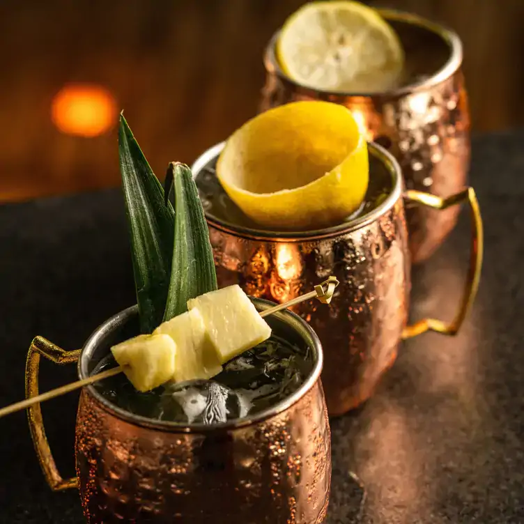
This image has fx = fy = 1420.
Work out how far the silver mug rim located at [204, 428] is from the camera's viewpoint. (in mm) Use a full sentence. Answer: The z-distance from the camera to the silver mug rim located at [204, 428] is 472 mm.
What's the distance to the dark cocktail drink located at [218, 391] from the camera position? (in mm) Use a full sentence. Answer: The camera is separated from the dark cocktail drink located at [218, 391] by 495 mm.
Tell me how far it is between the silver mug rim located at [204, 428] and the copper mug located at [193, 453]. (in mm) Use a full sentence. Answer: The real-world distance between the silver mug rim located at [204, 428] and the copper mug located at [193, 453] is approximately 11 mm.
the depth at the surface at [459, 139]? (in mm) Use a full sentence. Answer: The surface at [459, 139] lies at roughly 732 mm from the camera.
